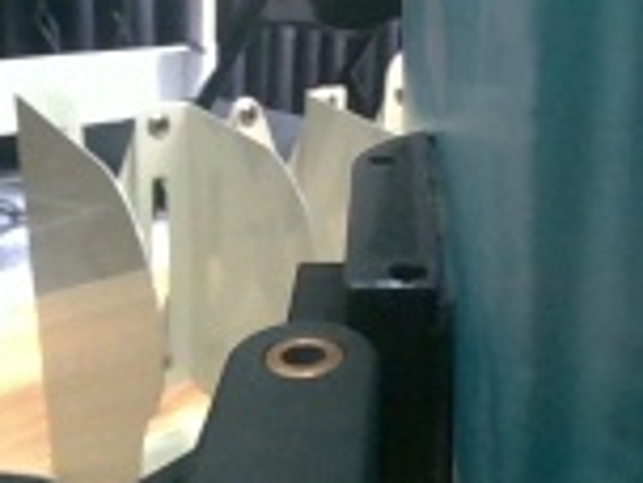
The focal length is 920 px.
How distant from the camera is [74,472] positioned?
38.1 centimetres

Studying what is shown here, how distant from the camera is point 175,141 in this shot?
15.41 inches

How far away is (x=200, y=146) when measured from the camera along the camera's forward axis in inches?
15.26

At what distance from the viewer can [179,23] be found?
234.3cm

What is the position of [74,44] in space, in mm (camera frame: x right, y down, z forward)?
(-584, -471, 2214)

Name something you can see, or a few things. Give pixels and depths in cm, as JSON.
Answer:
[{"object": "rack", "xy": [133, 247], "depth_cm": 25.9}]

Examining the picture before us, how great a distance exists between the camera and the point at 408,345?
0.306ft

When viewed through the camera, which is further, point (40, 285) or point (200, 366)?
point (200, 366)

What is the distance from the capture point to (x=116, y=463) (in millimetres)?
324

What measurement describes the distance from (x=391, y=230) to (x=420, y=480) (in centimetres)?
2.7

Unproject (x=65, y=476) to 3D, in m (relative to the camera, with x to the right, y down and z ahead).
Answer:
(-0.105, 0.097, 0.399)

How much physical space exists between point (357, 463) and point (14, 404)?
42.3cm

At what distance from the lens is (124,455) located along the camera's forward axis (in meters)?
0.311

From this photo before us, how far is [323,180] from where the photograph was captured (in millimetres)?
421

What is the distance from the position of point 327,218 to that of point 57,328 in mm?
131

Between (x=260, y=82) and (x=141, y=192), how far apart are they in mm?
2176
